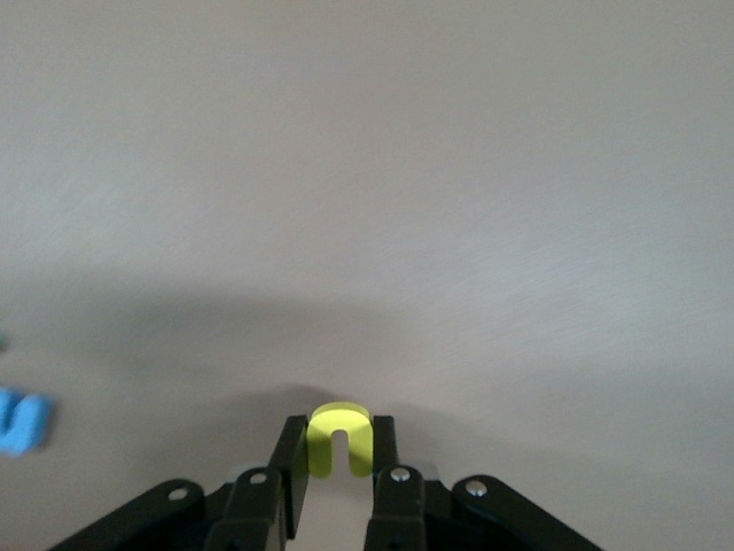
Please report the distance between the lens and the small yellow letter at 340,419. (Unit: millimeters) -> It's 150 mm away.
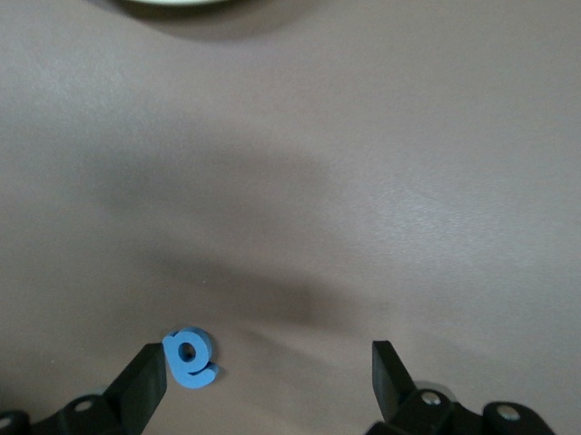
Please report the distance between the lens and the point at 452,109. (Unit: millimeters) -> It's 186 mm away.
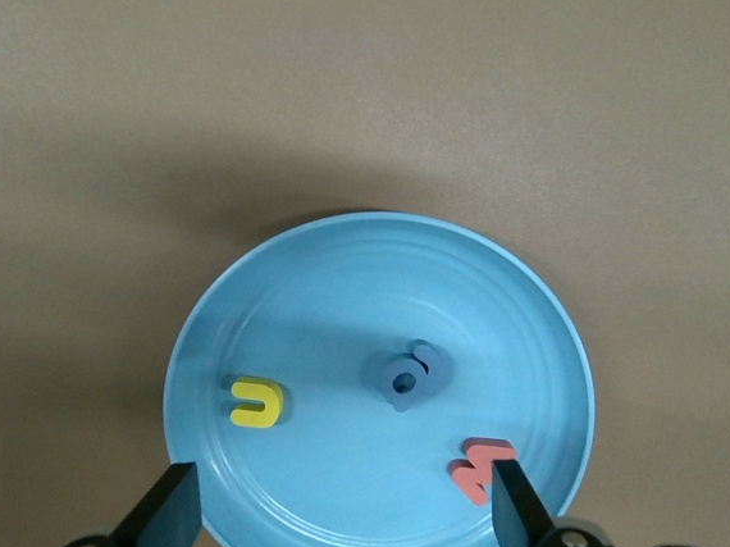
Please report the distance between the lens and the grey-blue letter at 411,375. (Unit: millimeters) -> It's 238 mm away.
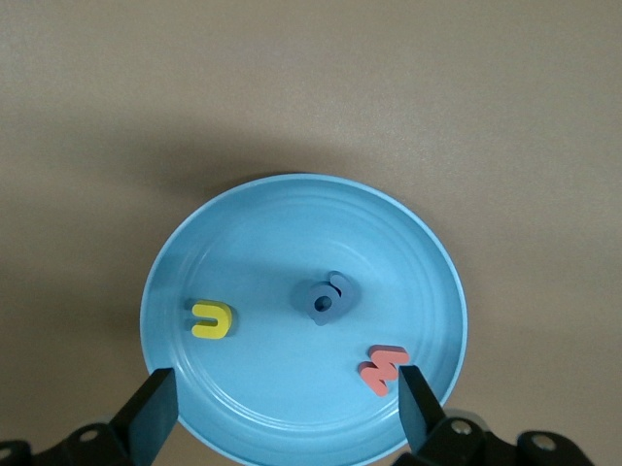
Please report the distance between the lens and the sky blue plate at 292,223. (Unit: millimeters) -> It's 230 mm away.
